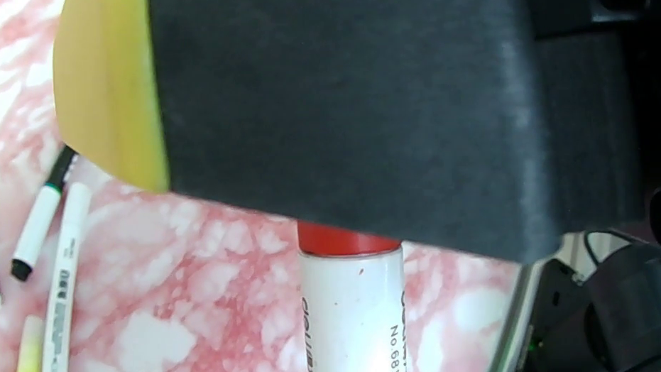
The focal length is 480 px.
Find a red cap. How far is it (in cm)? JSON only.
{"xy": [318, 240], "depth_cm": 7.2}
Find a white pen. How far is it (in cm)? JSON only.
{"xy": [56, 343], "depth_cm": 21.3}
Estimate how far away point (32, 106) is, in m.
0.302
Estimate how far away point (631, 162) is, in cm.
4.3
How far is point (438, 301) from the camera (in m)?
0.345
